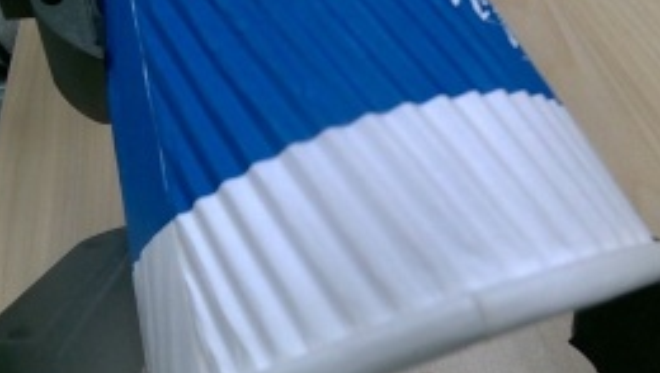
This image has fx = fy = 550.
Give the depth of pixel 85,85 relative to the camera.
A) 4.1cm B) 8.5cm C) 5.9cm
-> B
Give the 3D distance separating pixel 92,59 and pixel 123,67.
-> 1.0cm
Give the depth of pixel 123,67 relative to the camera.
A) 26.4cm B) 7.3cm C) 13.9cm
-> B
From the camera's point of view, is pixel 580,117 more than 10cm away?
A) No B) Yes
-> B
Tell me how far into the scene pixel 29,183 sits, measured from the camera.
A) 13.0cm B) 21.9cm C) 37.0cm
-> B
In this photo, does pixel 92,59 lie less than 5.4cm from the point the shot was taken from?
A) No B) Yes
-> A
